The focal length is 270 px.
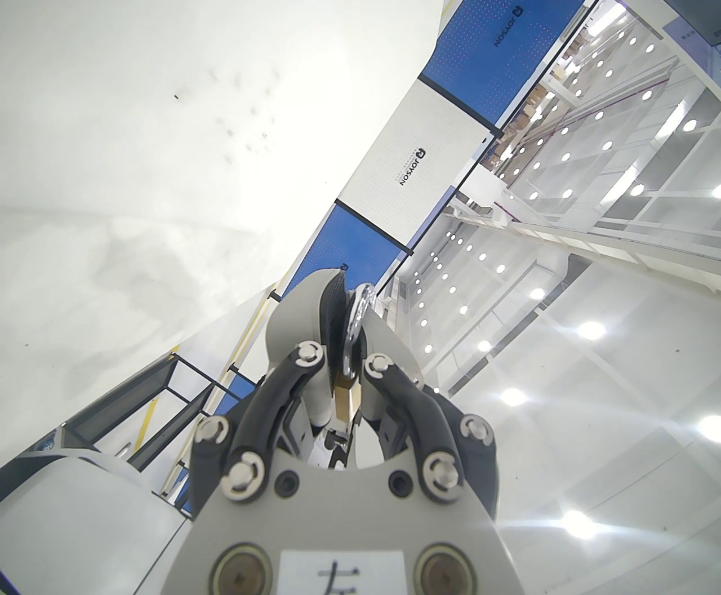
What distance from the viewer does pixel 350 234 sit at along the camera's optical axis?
3.13 metres

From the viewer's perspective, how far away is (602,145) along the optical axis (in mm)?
8518

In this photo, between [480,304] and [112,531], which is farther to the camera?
[480,304]

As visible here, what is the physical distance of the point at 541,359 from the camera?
26.456 feet

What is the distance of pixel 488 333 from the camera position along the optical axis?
972.2 centimetres

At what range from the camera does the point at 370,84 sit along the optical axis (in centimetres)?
34.3

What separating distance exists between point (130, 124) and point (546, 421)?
9583mm

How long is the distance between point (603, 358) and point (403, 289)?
7.72 m

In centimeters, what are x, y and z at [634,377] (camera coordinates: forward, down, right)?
(599.8, 192.3, 683.8)

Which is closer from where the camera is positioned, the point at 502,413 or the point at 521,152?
the point at 502,413

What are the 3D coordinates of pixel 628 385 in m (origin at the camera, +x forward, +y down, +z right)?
(5.941, 2.101, 6.621)

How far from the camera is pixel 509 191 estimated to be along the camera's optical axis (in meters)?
10.11

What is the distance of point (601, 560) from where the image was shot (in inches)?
193.52

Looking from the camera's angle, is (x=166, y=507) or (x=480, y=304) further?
(x=480, y=304)

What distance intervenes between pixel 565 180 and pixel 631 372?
7.08 metres

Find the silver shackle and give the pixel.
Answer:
(357,319)

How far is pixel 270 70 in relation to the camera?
17.7 cm

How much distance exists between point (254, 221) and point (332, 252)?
295.2 cm
